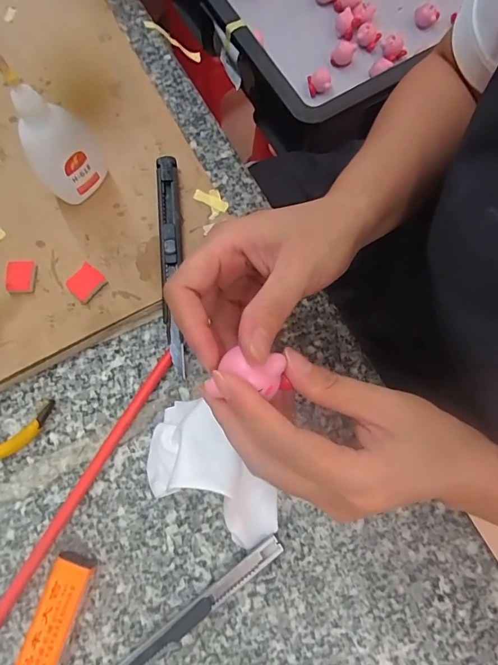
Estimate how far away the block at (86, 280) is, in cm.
28.0
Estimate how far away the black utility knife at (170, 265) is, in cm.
28.3
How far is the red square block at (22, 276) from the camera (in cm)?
28.3
